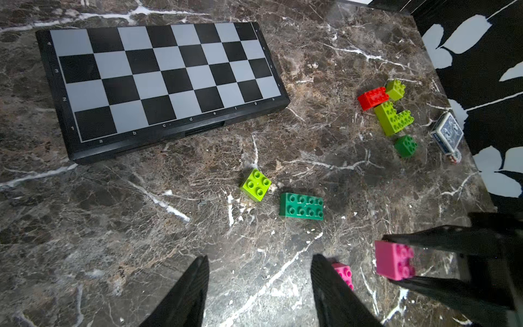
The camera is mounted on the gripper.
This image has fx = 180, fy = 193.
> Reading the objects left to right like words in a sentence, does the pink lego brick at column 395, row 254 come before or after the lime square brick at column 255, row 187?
after
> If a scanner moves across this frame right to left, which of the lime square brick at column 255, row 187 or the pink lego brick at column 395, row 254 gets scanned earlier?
the pink lego brick
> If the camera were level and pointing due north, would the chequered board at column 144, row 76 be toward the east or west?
west
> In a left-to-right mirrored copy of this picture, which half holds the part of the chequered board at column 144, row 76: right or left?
right
